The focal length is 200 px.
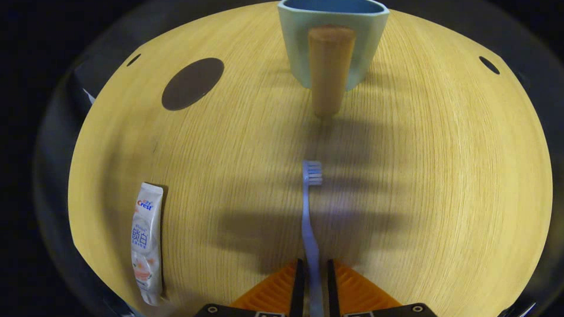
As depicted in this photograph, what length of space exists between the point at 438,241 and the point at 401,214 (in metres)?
0.049

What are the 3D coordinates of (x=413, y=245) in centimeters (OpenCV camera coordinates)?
(10.1, 7.5, 10.8)

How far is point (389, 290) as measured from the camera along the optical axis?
9.8 centimetres

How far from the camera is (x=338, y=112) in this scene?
152 millimetres

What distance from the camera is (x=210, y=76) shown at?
194 mm

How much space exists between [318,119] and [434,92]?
0.137m

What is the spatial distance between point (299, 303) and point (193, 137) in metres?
0.175

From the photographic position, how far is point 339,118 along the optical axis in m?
0.150

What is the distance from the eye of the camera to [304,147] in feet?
0.485

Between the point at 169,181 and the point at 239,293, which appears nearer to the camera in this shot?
the point at 239,293

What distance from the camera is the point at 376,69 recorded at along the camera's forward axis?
16.2 centimetres

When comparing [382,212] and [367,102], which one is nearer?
[382,212]

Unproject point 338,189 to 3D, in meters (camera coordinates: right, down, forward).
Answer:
(0.042, 0.025, 0.133)

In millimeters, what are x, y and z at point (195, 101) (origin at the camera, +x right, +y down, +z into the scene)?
(-96, -73, 185)

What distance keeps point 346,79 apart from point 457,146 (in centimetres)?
13.1

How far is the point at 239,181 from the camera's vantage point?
0.149m

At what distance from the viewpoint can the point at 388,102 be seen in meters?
0.148

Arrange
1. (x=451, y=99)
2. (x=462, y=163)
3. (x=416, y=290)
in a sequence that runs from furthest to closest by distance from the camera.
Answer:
(x=451, y=99) > (x=462, y=163) > (x=416, y=290)

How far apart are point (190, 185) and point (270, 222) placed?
0.083 m

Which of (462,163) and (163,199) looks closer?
(462,163)

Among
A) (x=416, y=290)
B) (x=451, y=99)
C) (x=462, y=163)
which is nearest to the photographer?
(x=416, y=290)

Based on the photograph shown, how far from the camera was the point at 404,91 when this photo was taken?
149 mm

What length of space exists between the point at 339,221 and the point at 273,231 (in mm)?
51
